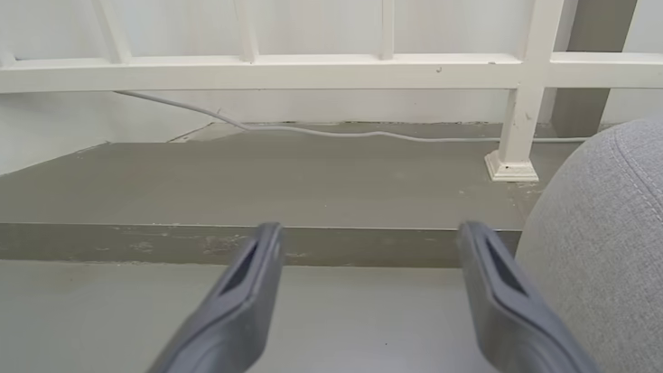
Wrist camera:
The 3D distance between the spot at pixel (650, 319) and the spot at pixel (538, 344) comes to 18.8 cm.
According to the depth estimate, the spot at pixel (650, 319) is 20.5 cm from the camera.
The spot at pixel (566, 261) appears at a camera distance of 28.6 cm.
